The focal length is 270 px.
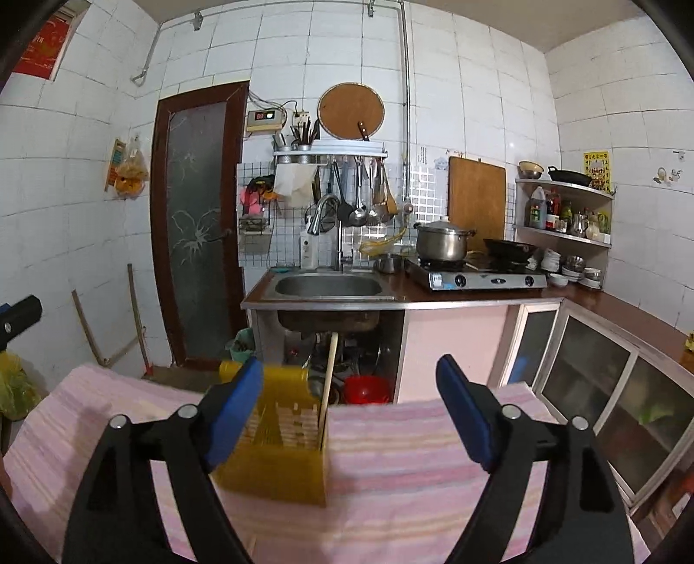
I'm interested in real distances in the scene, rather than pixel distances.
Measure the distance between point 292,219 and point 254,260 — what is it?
321 mm

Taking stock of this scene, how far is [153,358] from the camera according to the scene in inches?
62.50

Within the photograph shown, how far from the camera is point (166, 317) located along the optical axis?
153.4cm

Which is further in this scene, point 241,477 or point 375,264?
point 375,264

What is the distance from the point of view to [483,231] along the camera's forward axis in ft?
4.953

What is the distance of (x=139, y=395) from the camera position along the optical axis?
376 millimetres

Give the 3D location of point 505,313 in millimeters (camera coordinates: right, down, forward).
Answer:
(761, 141, 1135)

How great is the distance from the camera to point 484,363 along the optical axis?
1.208 meters

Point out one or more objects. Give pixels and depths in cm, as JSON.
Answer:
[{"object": "yellow holder", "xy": [277, 455], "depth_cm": 21.3}]

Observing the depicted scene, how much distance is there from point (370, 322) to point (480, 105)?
61.62 inches

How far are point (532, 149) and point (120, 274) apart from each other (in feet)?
9.790

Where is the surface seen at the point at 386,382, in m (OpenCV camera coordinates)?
(0.187, 0.476, 1.233)

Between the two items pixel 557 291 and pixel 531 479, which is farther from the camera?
pixel 557 291

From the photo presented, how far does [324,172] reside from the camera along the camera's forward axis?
1.318m

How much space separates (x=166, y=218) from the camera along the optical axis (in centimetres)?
135.9

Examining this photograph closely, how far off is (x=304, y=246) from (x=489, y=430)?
4.567 feet

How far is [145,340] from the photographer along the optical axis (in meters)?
1.526

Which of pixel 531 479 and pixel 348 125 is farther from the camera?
pixel 348 125
